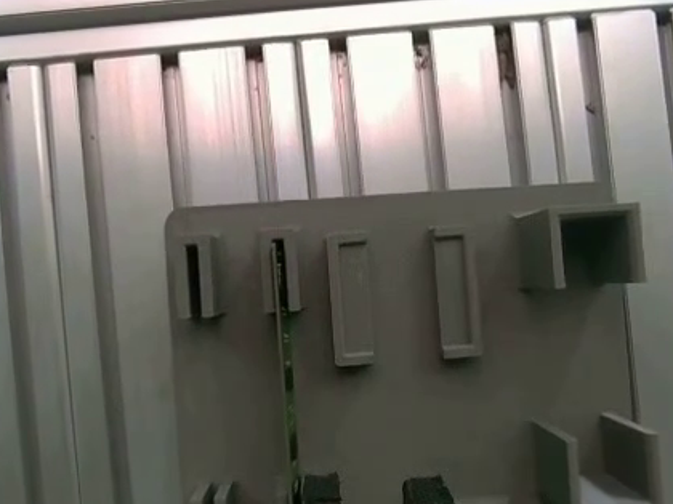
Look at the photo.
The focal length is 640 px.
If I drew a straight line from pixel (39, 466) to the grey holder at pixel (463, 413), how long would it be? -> 19.5 cm.
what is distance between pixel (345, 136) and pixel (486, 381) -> 13.1 cm.
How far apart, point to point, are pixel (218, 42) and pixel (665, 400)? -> 27.0 cm.
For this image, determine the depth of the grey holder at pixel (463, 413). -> 28.7 cm.
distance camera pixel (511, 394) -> 28.8 cm.
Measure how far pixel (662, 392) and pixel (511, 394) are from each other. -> 7.5 cm.
